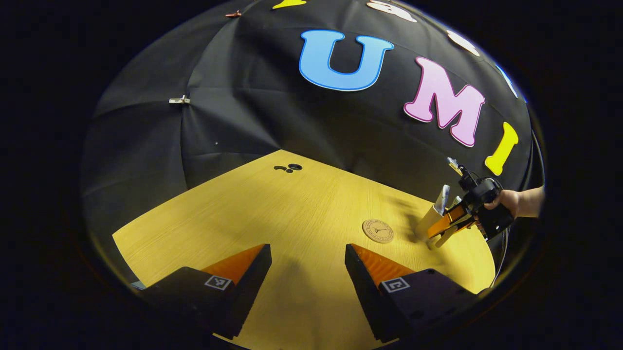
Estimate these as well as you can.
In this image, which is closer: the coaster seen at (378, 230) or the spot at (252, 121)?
The coaster seen at (378, 230) is in front.
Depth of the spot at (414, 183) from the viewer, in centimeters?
Estimated at 55.9 cm.
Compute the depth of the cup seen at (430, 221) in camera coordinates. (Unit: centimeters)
Depth: 30.8 cm.
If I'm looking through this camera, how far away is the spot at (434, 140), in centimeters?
The camera is 42.9 cm from the spot at (434, 140).
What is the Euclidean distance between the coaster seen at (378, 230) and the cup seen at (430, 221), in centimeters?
Around 15.0 cm, point to point.
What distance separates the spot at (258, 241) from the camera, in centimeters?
24.3 cm.
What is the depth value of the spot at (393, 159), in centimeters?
Around 54.0 cm.
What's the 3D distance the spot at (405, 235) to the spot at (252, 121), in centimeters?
Around 69.2 cm.
